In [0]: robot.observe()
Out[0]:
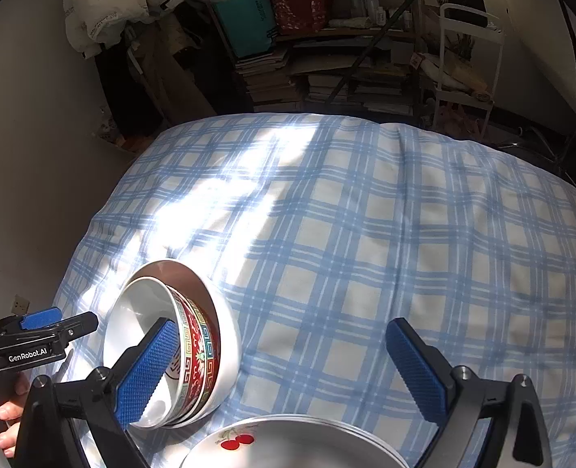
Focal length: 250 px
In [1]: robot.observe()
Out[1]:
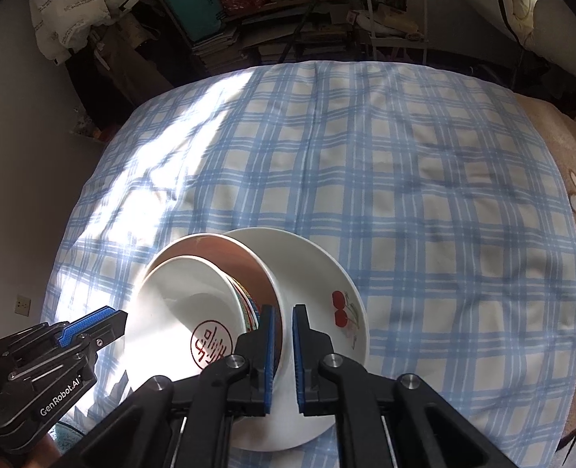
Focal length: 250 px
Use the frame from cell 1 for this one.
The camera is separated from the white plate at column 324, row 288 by 18.8 cm.
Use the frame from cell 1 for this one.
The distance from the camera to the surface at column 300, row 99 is 32.1 cm.
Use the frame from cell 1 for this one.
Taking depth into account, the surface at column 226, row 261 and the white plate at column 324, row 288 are 7.9 cm apart.
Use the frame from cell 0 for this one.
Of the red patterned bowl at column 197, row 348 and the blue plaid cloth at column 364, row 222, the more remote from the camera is the blue plaid cloth.
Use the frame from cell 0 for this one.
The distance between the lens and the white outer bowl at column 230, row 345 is 15.0 cm.
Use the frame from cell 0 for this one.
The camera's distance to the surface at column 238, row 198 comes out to 28.8 cm.
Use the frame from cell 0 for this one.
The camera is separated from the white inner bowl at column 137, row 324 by 18.2 cm.
